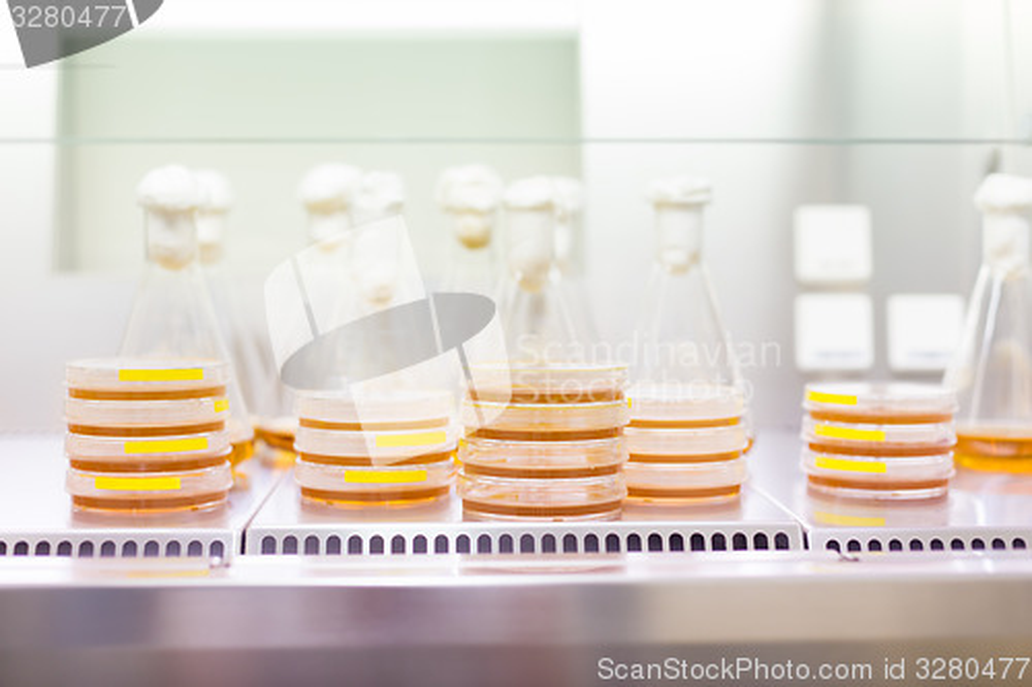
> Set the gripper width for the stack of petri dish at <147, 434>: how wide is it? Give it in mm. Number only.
92
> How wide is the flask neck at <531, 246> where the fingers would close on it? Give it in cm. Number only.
3
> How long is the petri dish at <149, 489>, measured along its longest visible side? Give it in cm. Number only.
9
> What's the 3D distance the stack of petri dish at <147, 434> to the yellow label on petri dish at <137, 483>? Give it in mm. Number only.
28
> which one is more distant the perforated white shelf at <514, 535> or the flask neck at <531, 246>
flask neck
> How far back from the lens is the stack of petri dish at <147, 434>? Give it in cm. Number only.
83
